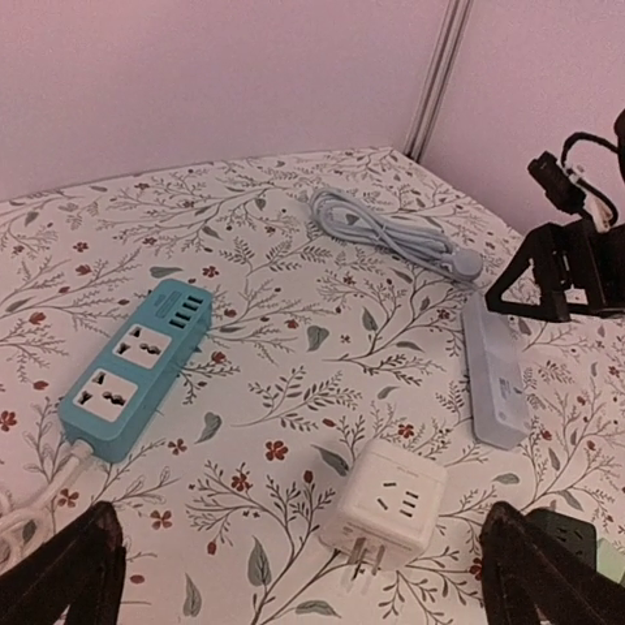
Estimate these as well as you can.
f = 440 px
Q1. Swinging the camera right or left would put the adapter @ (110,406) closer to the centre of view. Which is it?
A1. left

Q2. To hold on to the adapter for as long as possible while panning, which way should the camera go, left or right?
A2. left

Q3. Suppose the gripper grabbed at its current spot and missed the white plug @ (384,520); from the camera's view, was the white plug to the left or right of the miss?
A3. right

